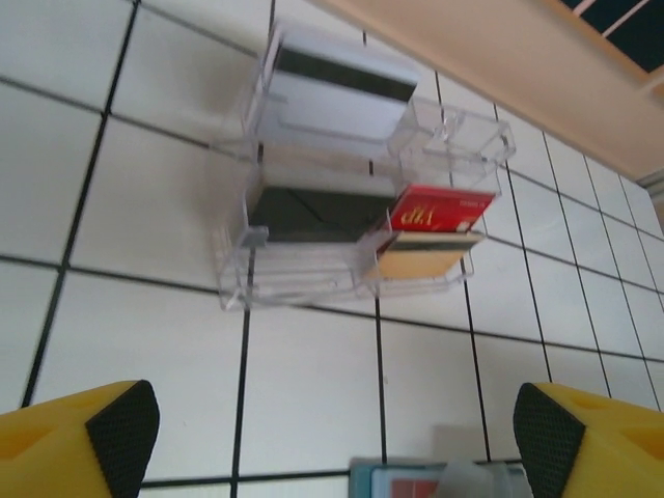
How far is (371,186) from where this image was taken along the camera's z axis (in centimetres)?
23.1

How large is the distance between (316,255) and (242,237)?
79 mm

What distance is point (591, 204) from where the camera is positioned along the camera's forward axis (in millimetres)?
559

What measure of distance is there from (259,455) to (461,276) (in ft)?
0.744

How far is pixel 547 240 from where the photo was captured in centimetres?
46.4

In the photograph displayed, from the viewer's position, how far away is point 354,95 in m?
0.217

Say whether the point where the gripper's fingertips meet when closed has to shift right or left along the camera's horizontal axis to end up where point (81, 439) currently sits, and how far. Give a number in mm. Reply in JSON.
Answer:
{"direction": "left", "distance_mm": 43}

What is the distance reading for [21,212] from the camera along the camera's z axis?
0.205 meters

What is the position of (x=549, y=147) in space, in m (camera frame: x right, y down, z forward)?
(0.297, -0.140, 0.551)

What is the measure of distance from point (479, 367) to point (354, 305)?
129 millimetres

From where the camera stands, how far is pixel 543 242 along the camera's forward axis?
45.9 centimetres

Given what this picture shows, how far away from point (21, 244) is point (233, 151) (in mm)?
137

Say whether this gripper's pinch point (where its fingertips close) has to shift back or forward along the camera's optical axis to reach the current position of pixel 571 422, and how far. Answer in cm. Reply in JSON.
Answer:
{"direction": "back", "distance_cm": 2.1}

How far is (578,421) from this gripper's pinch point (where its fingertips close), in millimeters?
48

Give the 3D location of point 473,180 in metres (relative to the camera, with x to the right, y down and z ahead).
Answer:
(0.150, -0.074, 0.427)

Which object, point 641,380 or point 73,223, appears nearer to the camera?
point 73,223

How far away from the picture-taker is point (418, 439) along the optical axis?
0.282 meters

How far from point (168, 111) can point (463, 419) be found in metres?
0.305

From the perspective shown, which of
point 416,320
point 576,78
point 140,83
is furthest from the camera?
point 576,78

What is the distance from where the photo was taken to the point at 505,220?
17.05 inches

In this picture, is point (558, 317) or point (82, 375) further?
point (558, 317)

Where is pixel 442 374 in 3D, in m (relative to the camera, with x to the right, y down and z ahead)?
(0.086, 0.094, 0.313)

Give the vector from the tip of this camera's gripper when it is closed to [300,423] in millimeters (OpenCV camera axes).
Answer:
(-19, 68, 149)

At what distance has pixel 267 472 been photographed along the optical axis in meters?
0.223

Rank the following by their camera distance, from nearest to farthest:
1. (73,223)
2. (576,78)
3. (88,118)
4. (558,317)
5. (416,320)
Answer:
(73,223)
(88,118)
(416,320)
(558,317)
(576,78)

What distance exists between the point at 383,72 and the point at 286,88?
0.054 meters
